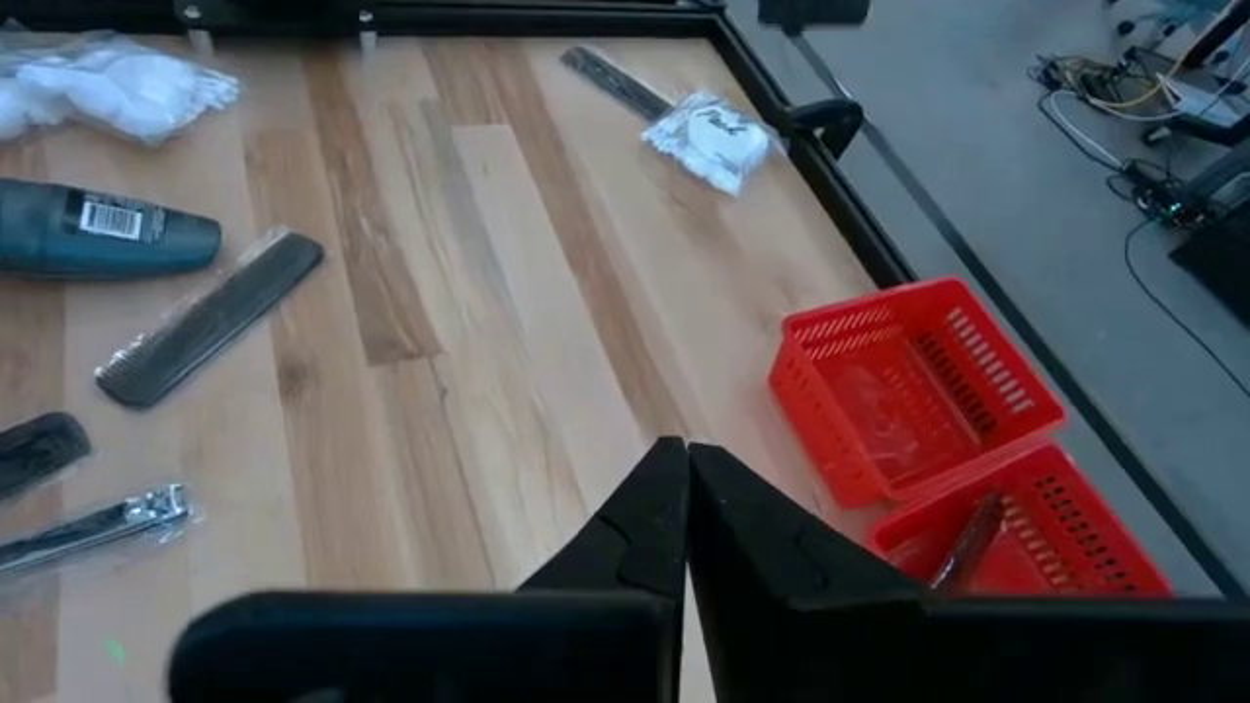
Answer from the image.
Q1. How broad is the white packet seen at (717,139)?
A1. around 0.085m

